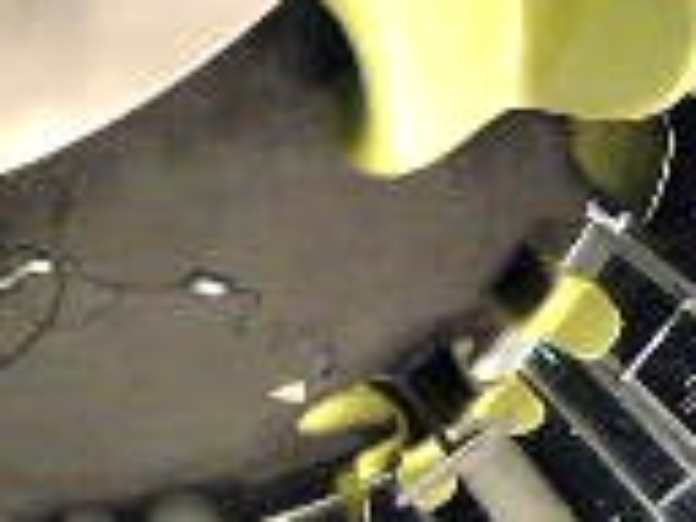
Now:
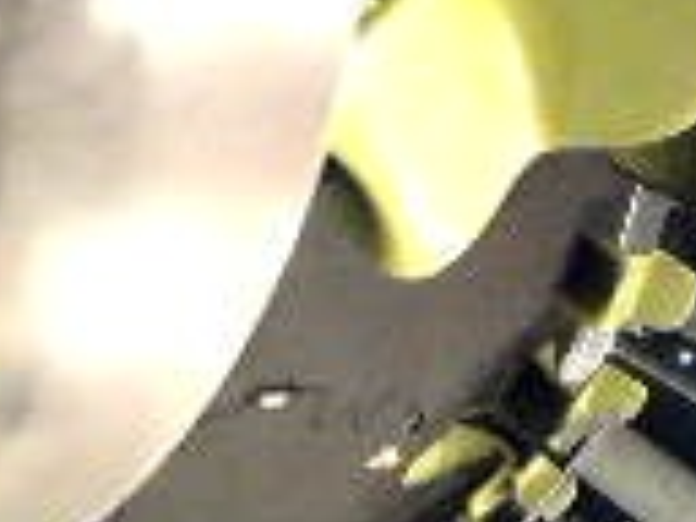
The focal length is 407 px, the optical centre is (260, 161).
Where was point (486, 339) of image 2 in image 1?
[414, 308]
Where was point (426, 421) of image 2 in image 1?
[337, 369]
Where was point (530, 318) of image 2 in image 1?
[457, 307]
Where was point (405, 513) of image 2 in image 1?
[289, 464]
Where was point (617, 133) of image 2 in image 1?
[585, 105]
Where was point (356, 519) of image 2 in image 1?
[245, 452]
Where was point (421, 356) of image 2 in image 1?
[351, 298]
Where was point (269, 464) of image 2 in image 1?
[184, 359]
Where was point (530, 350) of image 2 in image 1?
[448, 339]
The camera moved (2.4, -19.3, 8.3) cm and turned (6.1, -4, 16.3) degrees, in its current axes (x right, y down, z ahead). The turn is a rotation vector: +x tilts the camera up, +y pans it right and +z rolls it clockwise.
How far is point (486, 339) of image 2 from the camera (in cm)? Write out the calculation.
In image 1: (414, 308)
Lens distortion: too large to triangulate
Estimated depth ≈ 182.4 cm
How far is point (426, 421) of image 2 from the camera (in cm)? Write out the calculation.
In image 1: (337, 369)
Lens distortion: too large to triangulate
Estimated depth ≈ 182.0 cm
